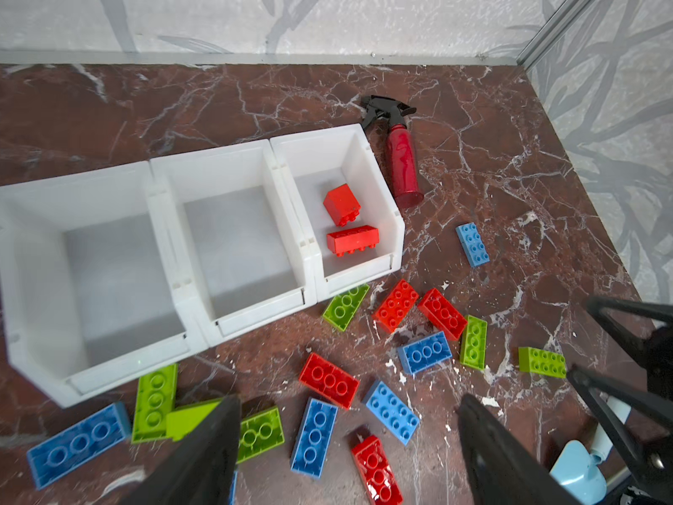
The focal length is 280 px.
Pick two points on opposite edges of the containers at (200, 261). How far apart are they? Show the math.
True size ≈ 18.6 cm
Edge pixels: (181, 154), (216, 345)
Apparent size = √((216 - 181)² + (345 - 154)²) = 194 px
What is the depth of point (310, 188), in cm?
40.4
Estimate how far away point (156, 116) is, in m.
0.378
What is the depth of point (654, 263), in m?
0.556
